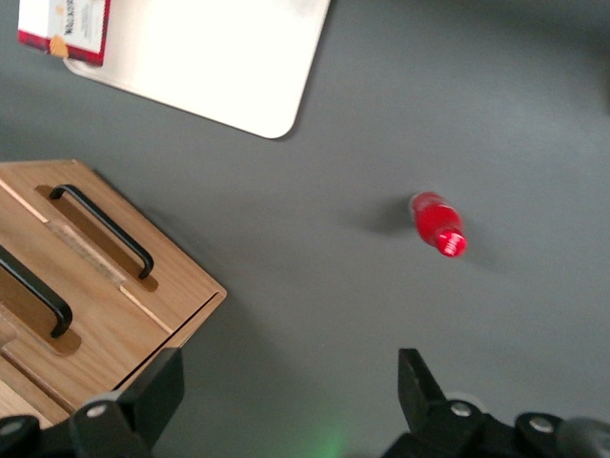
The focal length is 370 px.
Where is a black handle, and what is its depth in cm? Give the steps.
Location: (36, 286)
Endpoints: (14, 256), (66, 329)
Size in pixels = √((66 − 14)² + (329 − 256)²) = 90 px
Real size ≈ 8.8 cm
Distance from the camera = focal length × real size / size in pixels = 370 × 8.8 / 90 = 36.2 cm
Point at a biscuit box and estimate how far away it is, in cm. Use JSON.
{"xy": [67, 29], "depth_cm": 48.8}
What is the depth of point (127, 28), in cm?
54.6
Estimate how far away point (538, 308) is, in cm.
55.8
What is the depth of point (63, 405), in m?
0.322
